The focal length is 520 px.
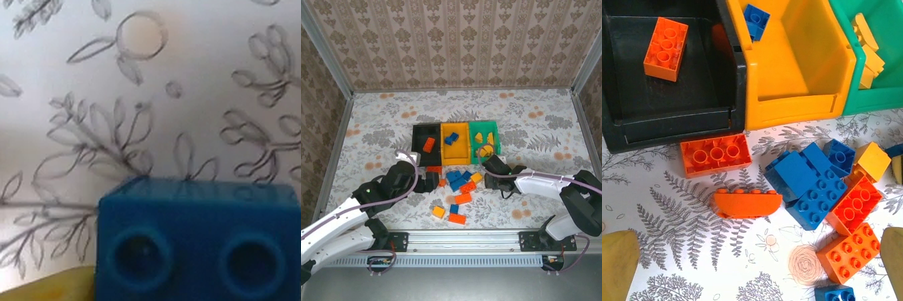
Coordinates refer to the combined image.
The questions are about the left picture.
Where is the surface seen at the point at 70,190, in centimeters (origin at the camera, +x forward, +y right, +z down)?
(10.3, -1.5, 0.7)

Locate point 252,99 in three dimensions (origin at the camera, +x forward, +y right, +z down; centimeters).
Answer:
(9.5, 1.9, -0.9)

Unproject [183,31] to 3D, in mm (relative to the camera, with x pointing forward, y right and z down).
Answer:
(96, 6, -22)

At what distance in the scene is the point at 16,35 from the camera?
4.01 inches

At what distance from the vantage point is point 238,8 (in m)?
0.093

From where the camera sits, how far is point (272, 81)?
9.4 cm

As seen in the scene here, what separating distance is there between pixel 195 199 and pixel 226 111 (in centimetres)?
2.1

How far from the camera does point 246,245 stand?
0.080 m

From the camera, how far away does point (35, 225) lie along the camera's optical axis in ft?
0.345

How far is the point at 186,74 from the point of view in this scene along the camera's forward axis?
9.7 cm

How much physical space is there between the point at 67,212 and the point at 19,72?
2.8 cm

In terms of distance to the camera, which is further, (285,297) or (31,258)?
(31,258)

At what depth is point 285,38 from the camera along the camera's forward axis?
9.2 centimetres

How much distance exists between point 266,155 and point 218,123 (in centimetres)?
1.1

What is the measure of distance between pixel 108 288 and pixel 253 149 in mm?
35

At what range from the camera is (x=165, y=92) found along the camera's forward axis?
0.098 m

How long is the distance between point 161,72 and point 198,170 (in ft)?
0.064

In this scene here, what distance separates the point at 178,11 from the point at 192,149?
26 mm

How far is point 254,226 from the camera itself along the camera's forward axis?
3.13 inches

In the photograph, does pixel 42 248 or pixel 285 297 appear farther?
pixel 42 248
